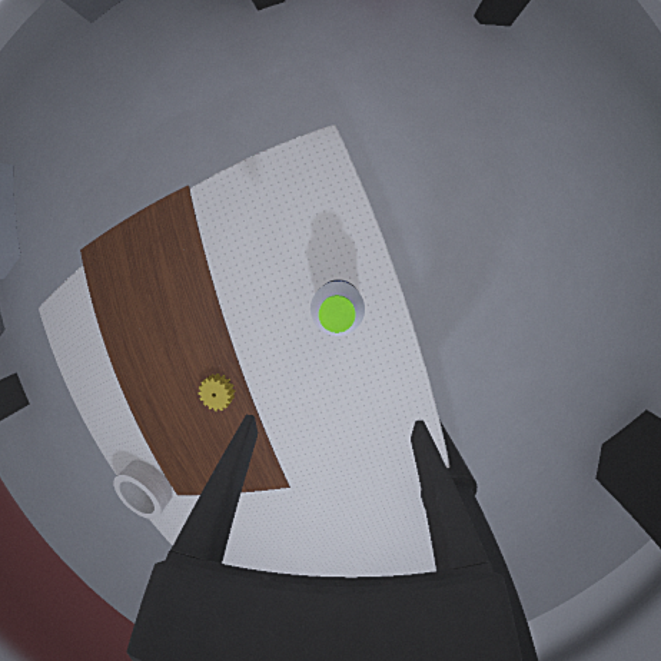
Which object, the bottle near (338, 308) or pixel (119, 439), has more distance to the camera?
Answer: pixel (119, 439)
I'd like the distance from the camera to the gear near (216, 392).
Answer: 35.0 centimetres
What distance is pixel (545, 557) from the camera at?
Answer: 141.6 centimetres
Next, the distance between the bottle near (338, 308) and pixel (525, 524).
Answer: 208.1 centimetres
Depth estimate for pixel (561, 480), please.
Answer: 123.6 centimetres
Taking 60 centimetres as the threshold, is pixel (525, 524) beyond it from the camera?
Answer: yes
